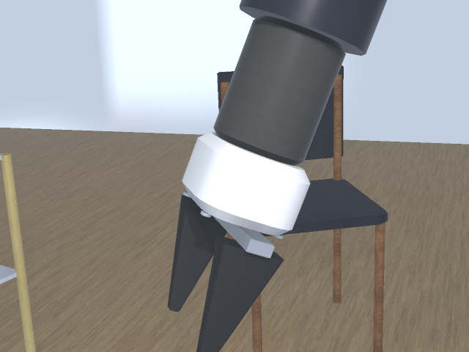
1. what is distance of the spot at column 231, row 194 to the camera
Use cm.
approximately 30 cm
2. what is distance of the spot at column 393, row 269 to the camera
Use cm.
approximately 278 cm
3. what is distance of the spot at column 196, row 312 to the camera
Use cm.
approximately 248 cm
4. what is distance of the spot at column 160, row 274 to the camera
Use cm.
approximately 282 cm
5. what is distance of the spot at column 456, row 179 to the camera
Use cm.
approximately 397 cm
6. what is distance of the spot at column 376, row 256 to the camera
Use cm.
approximately 207 cm
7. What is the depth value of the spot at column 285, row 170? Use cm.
approximately 31 cm
